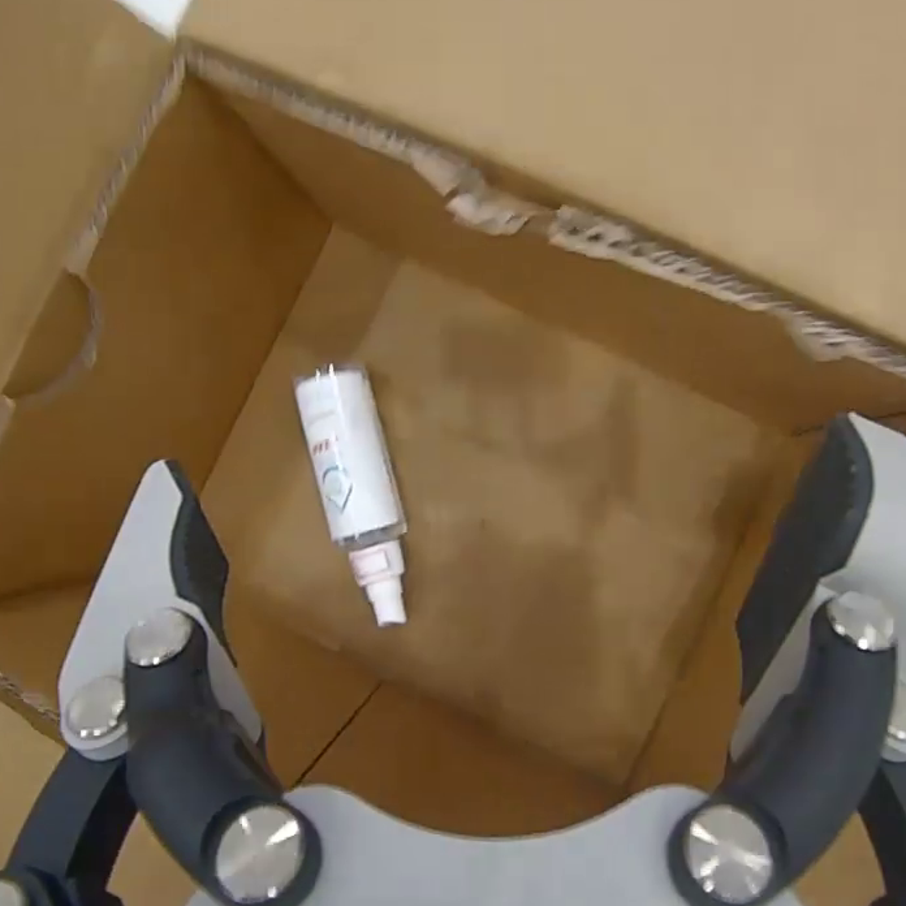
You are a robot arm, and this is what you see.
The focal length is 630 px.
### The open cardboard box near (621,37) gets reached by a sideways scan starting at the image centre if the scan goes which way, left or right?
Right.

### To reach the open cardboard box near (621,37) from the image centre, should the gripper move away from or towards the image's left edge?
Away from.

